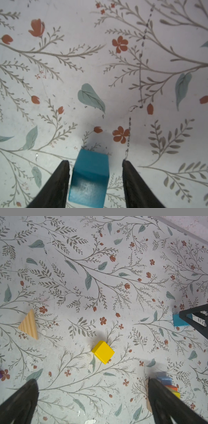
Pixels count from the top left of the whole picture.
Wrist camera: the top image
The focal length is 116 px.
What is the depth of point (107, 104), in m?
0.12
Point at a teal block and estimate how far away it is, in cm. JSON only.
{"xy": [90, 178], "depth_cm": 9.0}
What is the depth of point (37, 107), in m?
0.12
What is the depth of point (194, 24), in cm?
10.3
